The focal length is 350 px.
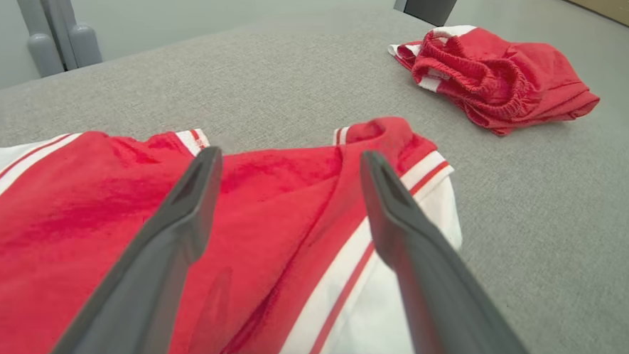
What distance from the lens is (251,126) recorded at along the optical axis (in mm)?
274

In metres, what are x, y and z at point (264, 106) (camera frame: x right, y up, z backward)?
(-0.043, 0.062, -0.295)

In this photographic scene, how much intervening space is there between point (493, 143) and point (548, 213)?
7.5 centimetres

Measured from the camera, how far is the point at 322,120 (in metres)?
0.297

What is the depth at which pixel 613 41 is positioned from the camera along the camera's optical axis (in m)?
2.044

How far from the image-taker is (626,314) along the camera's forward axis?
0.864 feet

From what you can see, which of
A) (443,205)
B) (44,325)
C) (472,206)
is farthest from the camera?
(472,206)

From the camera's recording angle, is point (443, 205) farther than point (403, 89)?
No

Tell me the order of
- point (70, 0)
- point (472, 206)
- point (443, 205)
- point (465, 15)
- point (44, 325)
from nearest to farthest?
point (44, 325)
point (443, 205)
point (472, 206)
point (70, 0)
point (465, 15)

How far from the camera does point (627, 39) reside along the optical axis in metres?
2.096

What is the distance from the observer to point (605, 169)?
14.12 inches

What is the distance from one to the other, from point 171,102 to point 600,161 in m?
0.417

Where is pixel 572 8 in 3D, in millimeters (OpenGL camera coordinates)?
(1728, 1124, -2321)

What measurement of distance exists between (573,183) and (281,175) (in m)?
0.283

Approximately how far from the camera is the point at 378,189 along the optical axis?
8.8 cm

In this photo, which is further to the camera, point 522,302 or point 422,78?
point 422,78

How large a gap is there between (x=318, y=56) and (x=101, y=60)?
0.494 metres

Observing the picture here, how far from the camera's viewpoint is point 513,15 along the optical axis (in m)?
2.054

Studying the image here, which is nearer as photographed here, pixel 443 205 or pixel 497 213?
pixel 443 205

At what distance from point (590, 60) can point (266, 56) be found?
6.892 ft

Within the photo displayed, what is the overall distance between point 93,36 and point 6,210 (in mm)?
575

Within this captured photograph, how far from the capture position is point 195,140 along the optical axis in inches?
9.43

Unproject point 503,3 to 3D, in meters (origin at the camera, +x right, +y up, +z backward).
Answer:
(1.183, 1.082, -2.154)
